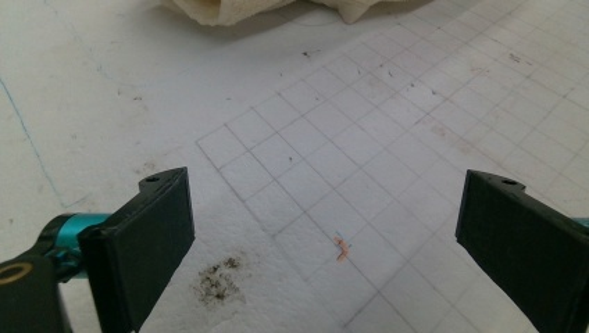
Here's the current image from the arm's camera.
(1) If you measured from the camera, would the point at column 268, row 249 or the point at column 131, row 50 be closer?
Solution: point at column 268, row 249
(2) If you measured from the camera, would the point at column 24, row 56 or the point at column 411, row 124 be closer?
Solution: point at column 411, row 124
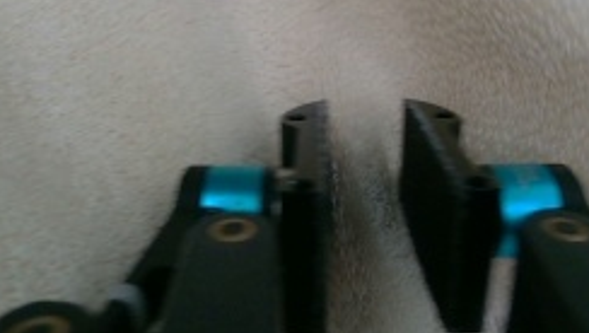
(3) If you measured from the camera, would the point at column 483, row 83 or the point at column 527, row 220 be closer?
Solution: point at column 527, row 220
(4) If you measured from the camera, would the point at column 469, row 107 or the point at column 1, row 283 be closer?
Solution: point at column 1, row 283
